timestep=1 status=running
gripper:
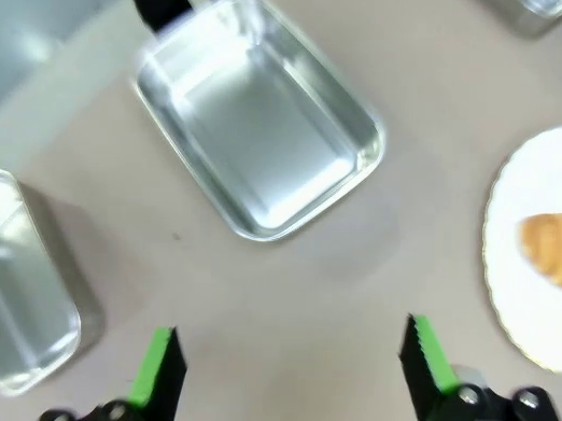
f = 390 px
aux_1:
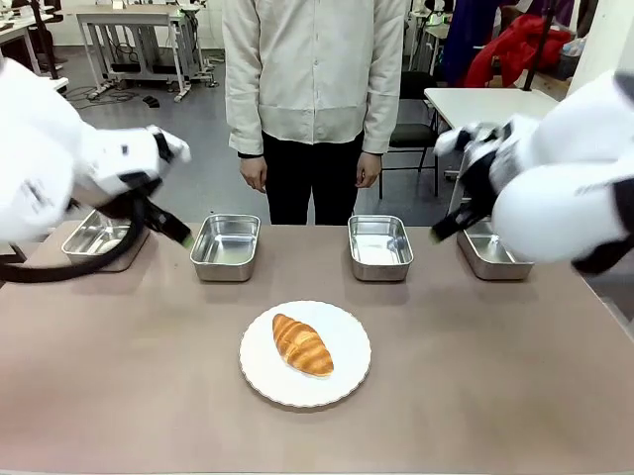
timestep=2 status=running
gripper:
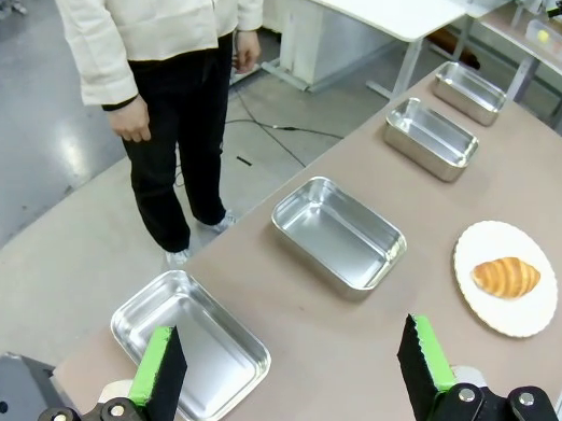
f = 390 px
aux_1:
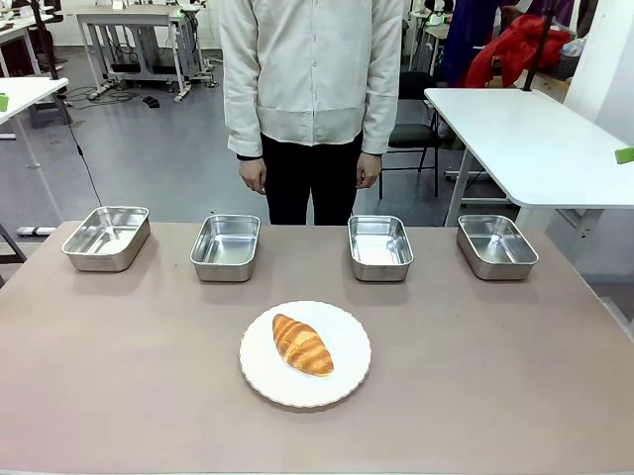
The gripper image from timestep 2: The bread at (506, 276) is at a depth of 552 mm.
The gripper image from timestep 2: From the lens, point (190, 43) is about 768 mm away.
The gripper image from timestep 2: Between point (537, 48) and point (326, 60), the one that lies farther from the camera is point (326, 60).
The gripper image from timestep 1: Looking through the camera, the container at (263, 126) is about 319 mm away.
